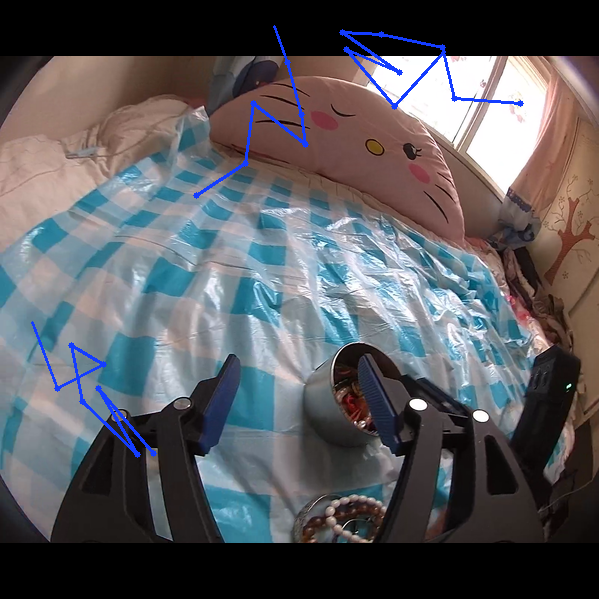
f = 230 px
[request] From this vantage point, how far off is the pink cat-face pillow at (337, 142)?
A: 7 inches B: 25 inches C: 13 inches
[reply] B
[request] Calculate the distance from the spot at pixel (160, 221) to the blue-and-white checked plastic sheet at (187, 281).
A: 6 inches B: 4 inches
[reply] A
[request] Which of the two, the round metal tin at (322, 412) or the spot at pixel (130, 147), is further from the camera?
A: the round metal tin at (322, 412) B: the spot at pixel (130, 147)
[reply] B
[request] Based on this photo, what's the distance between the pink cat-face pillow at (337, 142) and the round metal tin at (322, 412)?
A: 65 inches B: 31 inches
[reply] B
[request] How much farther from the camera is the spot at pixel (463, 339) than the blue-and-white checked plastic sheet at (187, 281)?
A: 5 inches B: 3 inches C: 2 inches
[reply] A
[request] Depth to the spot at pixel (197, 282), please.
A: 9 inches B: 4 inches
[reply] A
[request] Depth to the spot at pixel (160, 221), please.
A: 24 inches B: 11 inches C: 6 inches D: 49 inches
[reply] B
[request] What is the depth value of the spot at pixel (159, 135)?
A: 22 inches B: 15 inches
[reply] B
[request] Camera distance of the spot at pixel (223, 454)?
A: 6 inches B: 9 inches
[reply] A
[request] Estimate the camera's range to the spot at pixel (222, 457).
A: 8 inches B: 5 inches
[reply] B
